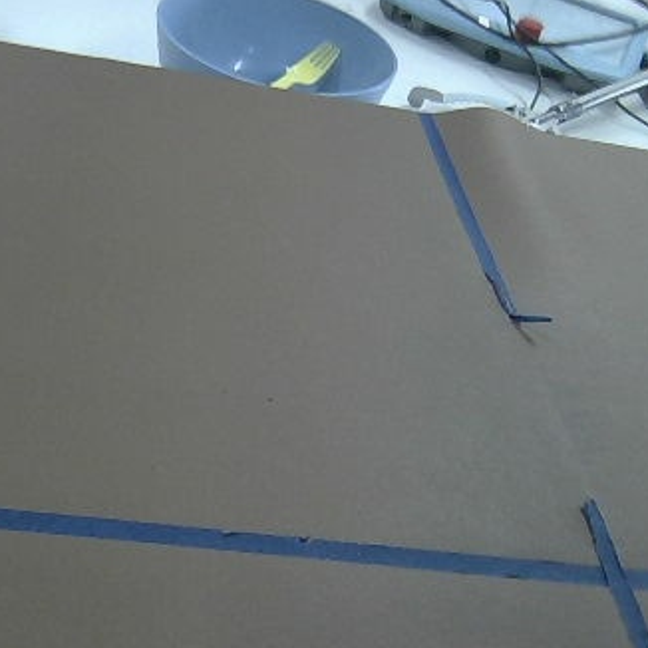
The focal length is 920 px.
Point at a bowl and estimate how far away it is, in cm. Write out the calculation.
Location: (241, 30)
Edge pixels: (158, 16), (395, 60)
Size in pixels = sqrt((395 - 158)**2 + (60 - 16)**2) = 241 px
Physical size ~ 19.9 cm
Depth = focal length * physical size / size in pixels = 920 * 19.9 / 241 = 76.0 cm
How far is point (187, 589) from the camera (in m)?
0.343
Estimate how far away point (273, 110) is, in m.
0.646
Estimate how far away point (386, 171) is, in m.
0.612
